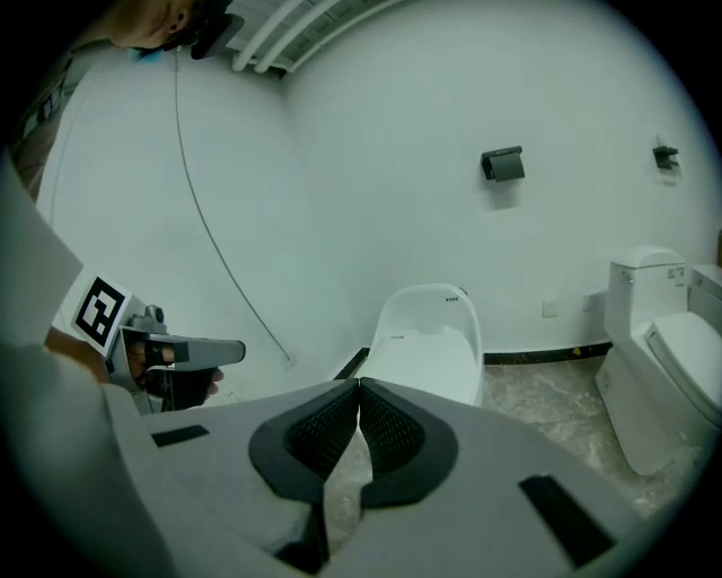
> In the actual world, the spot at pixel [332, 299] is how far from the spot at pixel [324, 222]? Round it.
Looks like 0.56m.
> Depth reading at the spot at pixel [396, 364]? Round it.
Close to 0.56m.
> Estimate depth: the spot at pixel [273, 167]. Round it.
0.89m, roughly.
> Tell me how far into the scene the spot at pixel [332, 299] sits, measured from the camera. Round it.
Close to 1.20m.
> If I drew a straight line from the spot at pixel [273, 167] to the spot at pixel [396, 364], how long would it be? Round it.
They're about 1.29m apart.
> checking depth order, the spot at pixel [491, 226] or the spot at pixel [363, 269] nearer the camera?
The spot at pixel [491, 226] sits closer.
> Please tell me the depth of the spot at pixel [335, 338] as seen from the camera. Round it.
The spot at pixel [335, 338] sits about 1.18m away.
